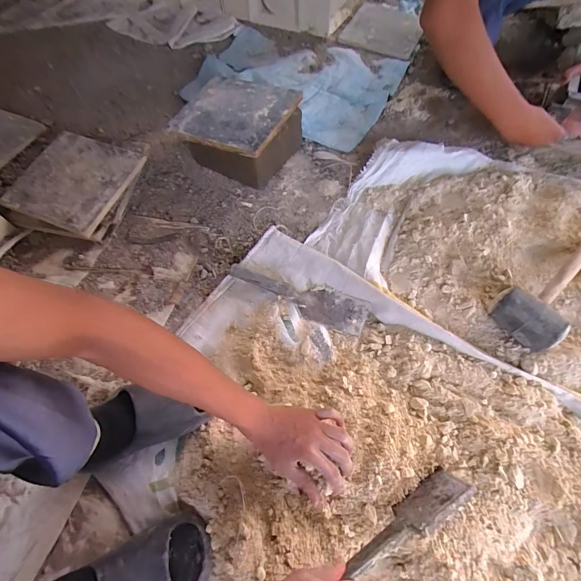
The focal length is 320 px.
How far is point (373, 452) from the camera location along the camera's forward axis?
438 mm

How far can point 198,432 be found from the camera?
19.72 inches

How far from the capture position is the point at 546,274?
0.590 metres

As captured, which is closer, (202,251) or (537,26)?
(202,251)

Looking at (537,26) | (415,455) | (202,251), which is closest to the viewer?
(415,455)

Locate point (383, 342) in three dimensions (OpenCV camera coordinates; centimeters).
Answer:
(15.9, 9.0, 55.2)

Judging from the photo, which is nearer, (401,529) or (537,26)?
(401,529)

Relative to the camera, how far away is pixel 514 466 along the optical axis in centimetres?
44.4

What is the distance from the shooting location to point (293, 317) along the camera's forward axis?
58.8 cm

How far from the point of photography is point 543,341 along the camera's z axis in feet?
1.604

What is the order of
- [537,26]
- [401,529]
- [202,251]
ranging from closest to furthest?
[401,529] < [202,251] < [537,26]

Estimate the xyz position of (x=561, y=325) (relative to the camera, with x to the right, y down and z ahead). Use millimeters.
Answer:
(405, 53, 481)

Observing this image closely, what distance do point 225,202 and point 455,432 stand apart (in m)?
0.631

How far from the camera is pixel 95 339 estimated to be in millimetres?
279

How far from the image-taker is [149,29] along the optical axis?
3.470ft

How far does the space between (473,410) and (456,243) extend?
0.307m

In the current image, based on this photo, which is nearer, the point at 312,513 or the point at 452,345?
the point at 312,513

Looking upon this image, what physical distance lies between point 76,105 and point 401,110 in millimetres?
938

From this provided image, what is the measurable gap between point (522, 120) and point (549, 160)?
142 mm

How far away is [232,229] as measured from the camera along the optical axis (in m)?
0.707

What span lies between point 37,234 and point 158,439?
572 millimetres

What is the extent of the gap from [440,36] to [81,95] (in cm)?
96.6

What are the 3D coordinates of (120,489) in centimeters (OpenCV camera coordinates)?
(-25.5, 29.8, 47.8)
